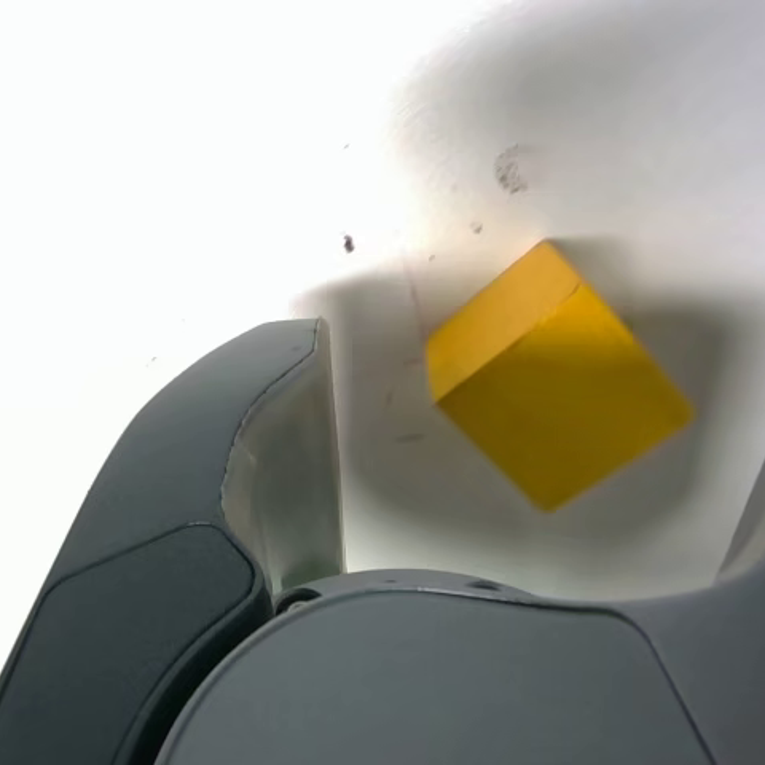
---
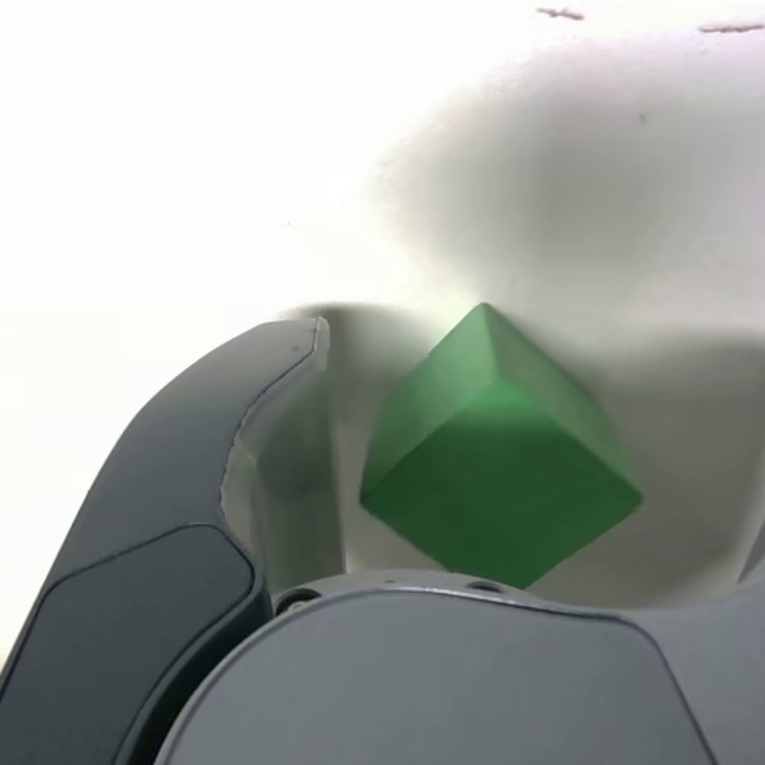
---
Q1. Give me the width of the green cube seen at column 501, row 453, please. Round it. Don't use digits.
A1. five centimetres

